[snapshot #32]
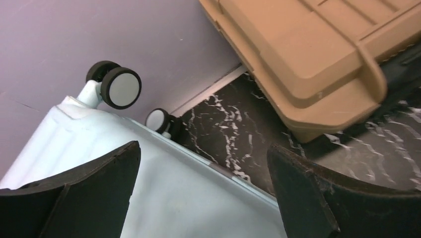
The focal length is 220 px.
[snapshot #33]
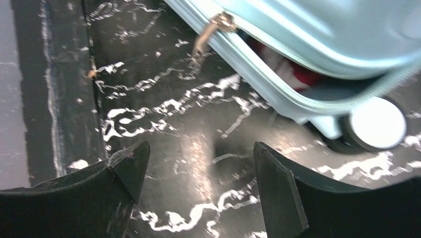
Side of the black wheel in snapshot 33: right.
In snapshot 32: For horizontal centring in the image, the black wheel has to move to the right.
